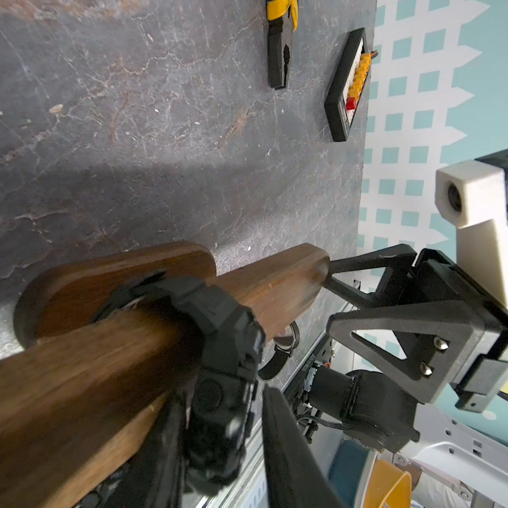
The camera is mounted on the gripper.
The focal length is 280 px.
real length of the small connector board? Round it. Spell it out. Six inches
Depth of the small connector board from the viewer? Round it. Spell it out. Fifteen inches
